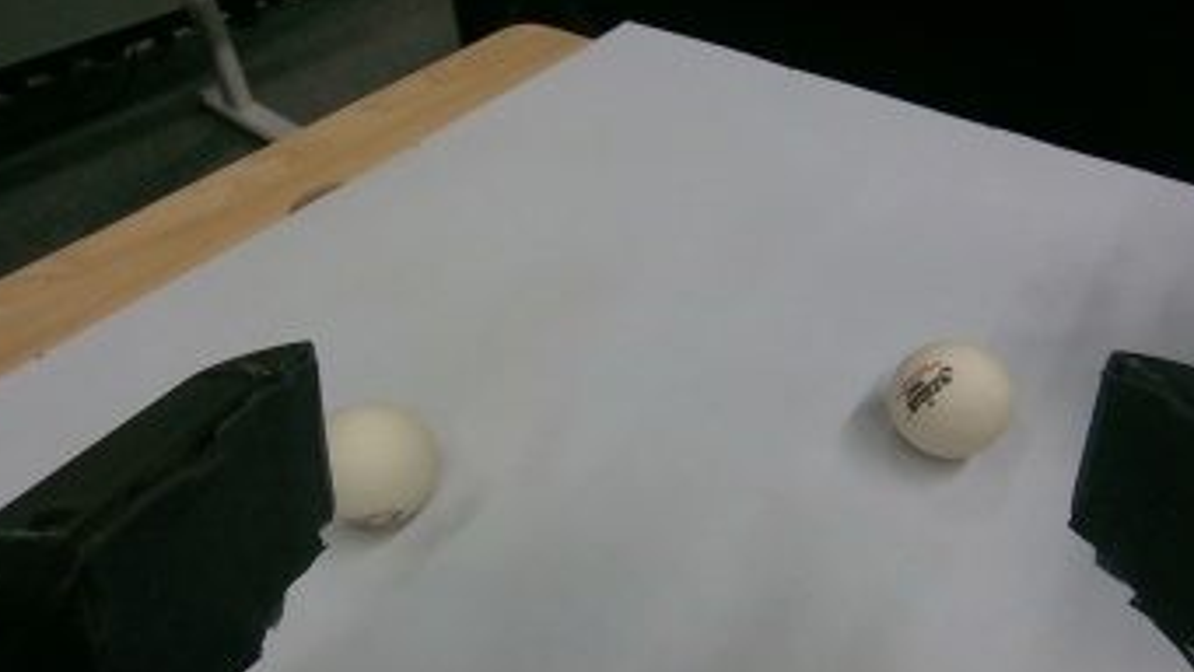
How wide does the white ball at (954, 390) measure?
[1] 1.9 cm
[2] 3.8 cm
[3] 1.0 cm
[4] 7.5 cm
2
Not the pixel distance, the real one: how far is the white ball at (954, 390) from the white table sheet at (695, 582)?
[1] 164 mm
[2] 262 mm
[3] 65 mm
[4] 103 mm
4
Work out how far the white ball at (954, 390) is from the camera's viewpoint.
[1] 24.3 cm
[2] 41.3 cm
1
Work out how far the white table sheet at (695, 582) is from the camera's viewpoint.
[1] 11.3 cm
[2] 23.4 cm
2
